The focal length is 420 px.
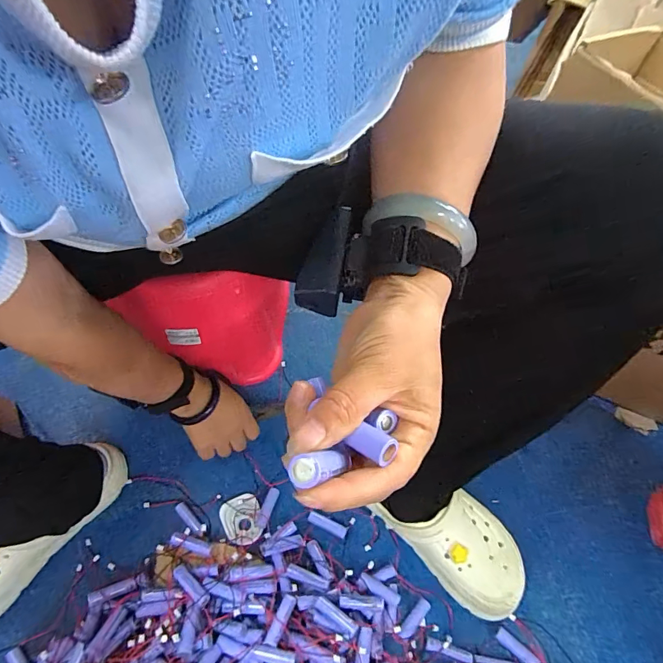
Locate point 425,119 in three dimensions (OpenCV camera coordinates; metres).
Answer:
(0.056, -0.128, 0.273)

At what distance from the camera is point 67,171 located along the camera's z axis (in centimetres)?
19.0

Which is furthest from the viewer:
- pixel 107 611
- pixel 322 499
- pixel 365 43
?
pixel 107 611

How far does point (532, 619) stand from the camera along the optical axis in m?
0.49

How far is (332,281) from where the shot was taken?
27.6 centimetres

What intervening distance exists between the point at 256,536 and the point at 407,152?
44.9 cm

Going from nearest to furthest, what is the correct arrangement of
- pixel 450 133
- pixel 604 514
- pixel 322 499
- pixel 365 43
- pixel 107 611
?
pixel 322 499, pixel 365 43, pixel 450 133, pixel 107 611, pixel 604 514

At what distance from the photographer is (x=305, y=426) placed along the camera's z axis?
0.632 ft

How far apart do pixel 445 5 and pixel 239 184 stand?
0.12 metres

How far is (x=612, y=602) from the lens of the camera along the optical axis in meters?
0.50

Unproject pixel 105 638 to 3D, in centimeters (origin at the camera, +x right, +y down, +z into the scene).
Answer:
(-23.8, 32.3, 40.7)

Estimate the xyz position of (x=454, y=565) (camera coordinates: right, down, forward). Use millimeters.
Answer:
(133, 258, 449)

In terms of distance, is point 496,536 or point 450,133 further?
point 496,536

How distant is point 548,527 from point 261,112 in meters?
0.59

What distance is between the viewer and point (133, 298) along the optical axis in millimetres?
450

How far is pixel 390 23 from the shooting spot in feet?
0.61

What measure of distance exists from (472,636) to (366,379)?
436 millimetres

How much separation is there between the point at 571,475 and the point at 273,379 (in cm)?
43.6

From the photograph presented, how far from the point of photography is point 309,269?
0.29 meters

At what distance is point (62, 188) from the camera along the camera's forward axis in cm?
19.3

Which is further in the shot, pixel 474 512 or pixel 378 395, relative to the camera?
pixel 474 512

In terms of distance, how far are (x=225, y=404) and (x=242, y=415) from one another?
2.7 centimetres
